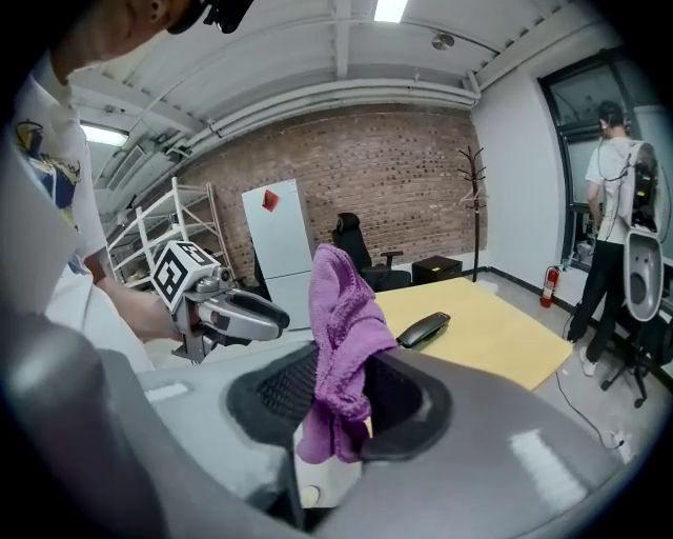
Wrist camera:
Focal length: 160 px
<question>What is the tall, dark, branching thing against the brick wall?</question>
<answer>It is a coat rack.</answer>
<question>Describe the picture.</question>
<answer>A gripper holds a purple cloth near a yellow table in a room with a brick wall, while one person stands close by on the left and another stands near a window on the right.</answer>
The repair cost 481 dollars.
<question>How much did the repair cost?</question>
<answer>It cost 481 dollars.</answer>
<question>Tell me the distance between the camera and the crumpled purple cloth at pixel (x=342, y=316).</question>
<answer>Approximately 0.1 m.</answer>
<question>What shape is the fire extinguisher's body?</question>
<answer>It is a cylinder.</answer>
